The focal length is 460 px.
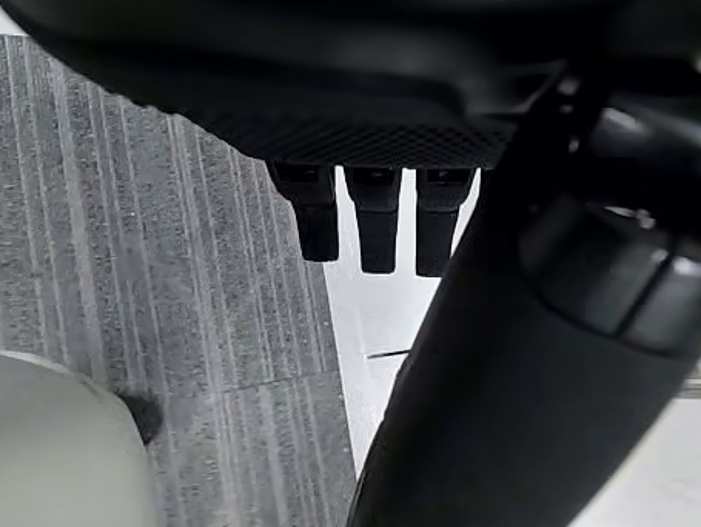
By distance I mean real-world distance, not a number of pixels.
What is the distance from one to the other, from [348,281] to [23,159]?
0.380m

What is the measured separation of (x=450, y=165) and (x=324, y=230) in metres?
0.082

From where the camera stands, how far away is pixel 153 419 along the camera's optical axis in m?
0.546

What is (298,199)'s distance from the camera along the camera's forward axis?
0.144 metres

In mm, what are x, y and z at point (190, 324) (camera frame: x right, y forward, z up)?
(-191, 583, -75)

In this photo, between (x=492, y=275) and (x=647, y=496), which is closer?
(x=492, y=275)

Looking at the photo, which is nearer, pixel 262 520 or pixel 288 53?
pixel 288 53

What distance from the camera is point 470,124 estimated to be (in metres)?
0.058

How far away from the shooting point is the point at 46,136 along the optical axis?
57.9cm

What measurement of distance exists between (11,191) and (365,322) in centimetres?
40.9

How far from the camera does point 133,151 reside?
60.8cm

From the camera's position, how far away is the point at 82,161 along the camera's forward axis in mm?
586

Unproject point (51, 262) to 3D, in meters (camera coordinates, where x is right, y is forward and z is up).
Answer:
(-0.323, 0.551, -0.001)

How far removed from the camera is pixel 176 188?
24.22 inches

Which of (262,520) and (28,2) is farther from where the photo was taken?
(262,520)

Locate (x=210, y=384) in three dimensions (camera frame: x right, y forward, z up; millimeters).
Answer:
(-168, 575, -148)

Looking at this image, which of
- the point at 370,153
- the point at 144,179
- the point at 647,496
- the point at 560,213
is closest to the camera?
the point at 560,213

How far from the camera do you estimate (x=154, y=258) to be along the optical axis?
58.8cm

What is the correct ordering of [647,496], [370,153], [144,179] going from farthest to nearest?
[144,179], [647,496], [370,153]

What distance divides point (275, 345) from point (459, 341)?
0.587 meters

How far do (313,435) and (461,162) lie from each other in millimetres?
577

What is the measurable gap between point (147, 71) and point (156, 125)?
0.625 meters

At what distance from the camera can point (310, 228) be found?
16.2 centimetres
